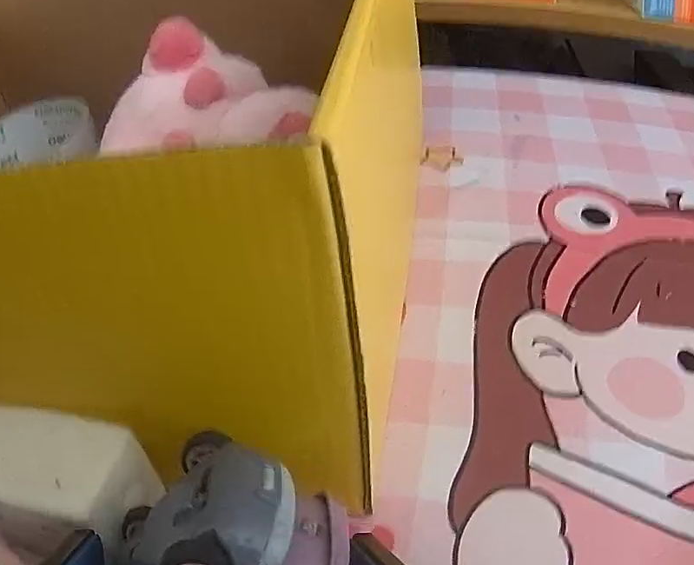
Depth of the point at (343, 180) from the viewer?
Roughly 107 millimeters.
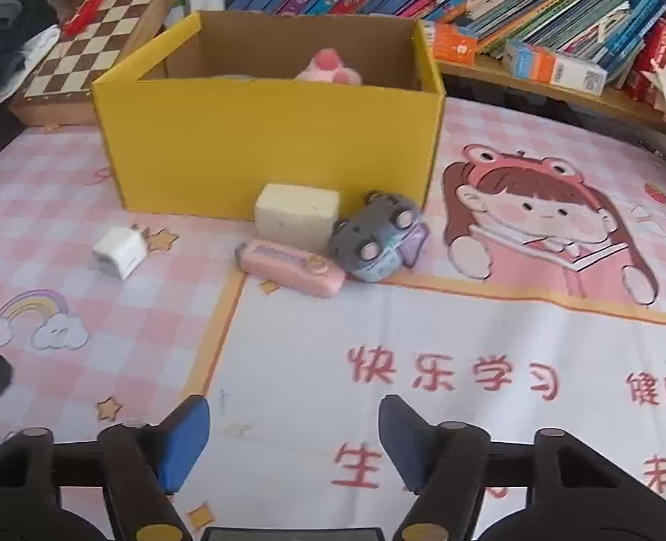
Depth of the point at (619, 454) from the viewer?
Roughly 220 millimeters.
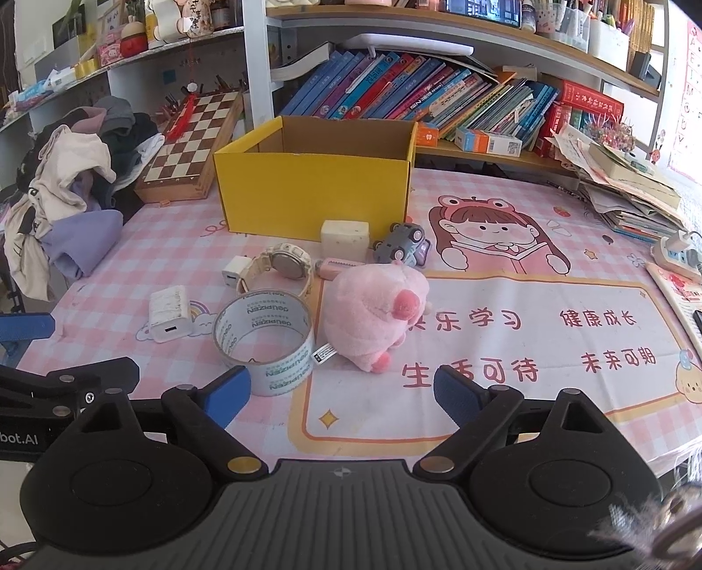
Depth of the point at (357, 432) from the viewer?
Roughly 232 millimeters.
